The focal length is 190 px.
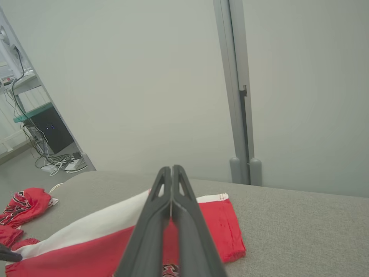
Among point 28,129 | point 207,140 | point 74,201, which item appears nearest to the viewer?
point 74,201

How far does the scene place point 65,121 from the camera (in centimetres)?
106.7

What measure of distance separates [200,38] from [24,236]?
27.58 inches

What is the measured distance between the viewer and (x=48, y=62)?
87.7 cm

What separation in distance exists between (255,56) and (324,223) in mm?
426

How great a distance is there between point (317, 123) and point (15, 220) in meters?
0.86

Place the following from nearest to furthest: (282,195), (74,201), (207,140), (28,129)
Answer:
(282,195) < (74,201) < (207,140) < (28,129)

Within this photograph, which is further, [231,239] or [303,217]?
[303,217]

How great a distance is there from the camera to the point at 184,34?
0.58 meters

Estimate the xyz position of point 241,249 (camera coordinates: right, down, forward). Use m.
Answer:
(0.083, 0.162, 0.270)

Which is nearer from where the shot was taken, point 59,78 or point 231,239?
point 231,239

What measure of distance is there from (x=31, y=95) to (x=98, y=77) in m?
1.93

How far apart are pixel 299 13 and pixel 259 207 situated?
1.442 feet

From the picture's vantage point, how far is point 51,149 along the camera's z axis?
1793 millimetres

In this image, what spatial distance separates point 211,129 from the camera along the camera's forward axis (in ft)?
2.29

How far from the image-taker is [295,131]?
0.59 meters

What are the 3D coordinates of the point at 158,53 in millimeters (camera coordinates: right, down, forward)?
(-85, -278, 641)

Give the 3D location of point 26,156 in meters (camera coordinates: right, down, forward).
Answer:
(-1.899, 0.210, 2.105)

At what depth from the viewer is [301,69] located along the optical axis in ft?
1.67

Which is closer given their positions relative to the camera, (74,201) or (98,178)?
(74,201)

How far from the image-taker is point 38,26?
2.591ft

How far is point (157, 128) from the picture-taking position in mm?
805

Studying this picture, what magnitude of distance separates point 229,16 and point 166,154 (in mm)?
556
